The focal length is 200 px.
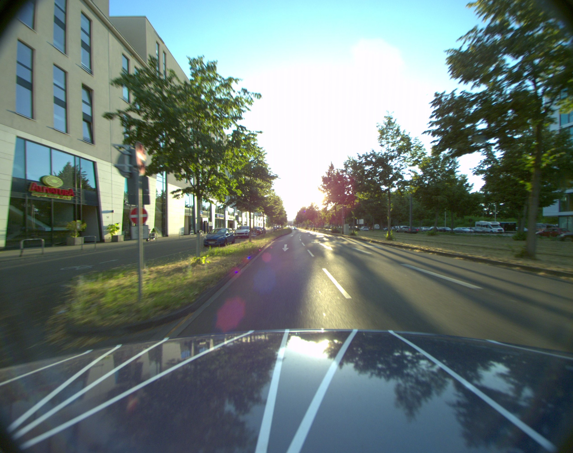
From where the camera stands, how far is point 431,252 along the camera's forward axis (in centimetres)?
1035

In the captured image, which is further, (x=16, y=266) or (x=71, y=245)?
(x=71, y=245)

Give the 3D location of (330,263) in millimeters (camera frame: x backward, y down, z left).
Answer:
(-8689, 1512, -1867)

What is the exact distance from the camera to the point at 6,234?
37.9 feet

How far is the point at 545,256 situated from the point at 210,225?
1652 inches

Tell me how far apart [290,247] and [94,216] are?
17.7 meters

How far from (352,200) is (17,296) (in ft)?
84.6

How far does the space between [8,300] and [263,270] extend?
21.5 ft

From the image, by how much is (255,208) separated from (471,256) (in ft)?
44.1

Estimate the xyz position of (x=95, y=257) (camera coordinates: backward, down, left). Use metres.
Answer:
(-11.00, 1.56, 10.53)

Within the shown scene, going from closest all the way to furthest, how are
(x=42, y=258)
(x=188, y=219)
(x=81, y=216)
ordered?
(x=42, y=258), (x=81, y=216), (x=188, y=219)

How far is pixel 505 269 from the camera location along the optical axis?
675 centimetres

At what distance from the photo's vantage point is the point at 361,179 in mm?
17168

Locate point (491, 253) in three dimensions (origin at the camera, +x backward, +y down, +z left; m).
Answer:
(-10.48, 1.28, -10.63)

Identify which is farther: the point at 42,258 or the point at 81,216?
the point at 81,216

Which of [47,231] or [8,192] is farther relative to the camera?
[47,231]

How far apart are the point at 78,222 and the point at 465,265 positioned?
966 inches

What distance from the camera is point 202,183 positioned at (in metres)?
7.68

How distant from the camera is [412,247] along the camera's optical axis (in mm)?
12162

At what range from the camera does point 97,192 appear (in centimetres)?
1719

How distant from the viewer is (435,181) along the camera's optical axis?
2540cm

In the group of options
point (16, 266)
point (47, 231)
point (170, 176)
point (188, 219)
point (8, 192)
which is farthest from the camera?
point (188, 219)

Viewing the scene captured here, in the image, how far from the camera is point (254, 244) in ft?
50.0
